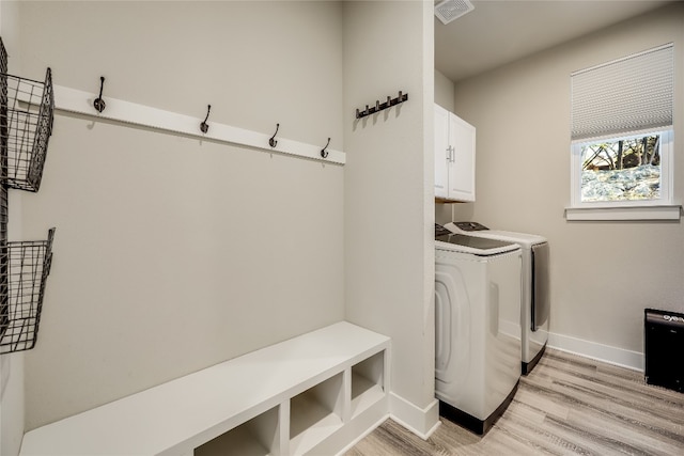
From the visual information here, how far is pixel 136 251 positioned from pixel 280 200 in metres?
0.74

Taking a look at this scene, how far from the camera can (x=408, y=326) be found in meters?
1.65

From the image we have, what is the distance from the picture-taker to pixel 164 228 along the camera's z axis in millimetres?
1284

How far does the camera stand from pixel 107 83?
3.77 feet

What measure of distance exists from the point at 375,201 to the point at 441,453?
4.56 ft

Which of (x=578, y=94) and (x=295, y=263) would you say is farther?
(x=578, y=94)

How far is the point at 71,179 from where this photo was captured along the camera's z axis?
1077 millimetres

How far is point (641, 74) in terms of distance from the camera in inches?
88.0

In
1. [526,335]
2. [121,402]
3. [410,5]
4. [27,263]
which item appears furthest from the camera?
[526,335]

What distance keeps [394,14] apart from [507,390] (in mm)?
2375

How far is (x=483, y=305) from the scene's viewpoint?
1.54m

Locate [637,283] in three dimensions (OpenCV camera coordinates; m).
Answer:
(2.32, 0.44, 2.25)

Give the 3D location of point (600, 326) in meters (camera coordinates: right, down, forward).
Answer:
(2.17, 0.83, 2.41)

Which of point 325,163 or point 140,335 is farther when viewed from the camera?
point 325,163

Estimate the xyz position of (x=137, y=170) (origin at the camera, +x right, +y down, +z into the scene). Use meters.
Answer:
(-0.87, -0.25, 1.22)

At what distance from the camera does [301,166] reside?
1.79 m

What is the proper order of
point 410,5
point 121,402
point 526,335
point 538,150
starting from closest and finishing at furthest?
point 121,402 < point 410,5 < point 526,335 < point 538,150

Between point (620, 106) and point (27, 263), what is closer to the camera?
point (27, 263)

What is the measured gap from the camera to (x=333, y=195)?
1.97 metres

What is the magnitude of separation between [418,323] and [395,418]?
61 centimetres

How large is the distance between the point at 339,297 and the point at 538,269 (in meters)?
1.59

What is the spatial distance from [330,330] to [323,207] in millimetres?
809

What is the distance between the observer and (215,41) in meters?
1.44
